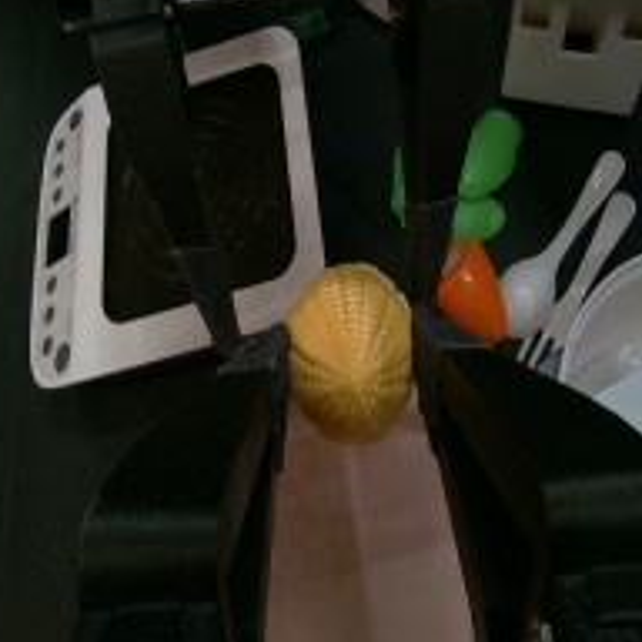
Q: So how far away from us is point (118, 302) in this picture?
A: 29.1 centimeters
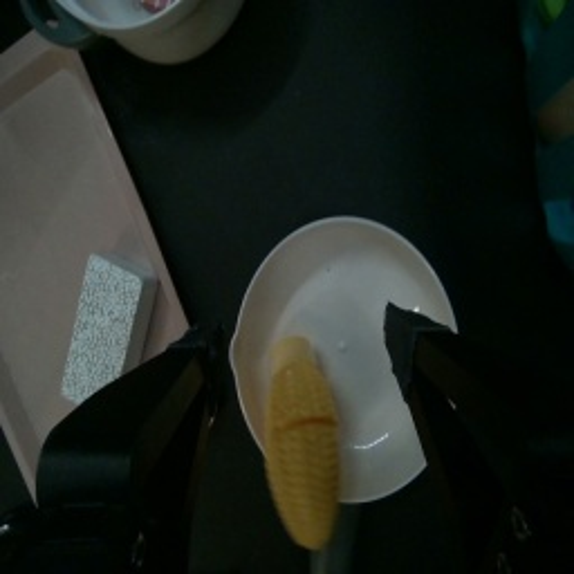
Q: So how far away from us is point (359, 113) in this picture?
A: 19.2 centimeters
